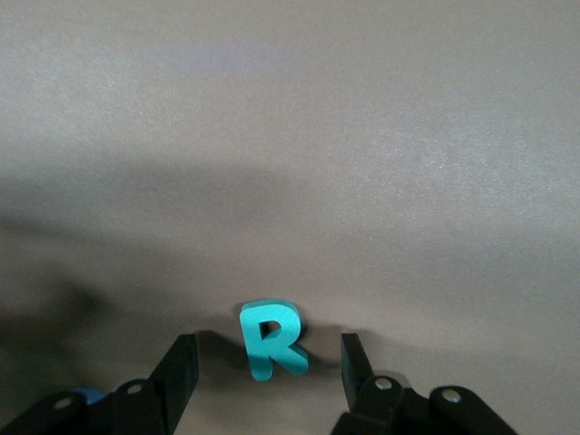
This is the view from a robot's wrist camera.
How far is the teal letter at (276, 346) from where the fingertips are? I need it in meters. approximately 0.012 meters
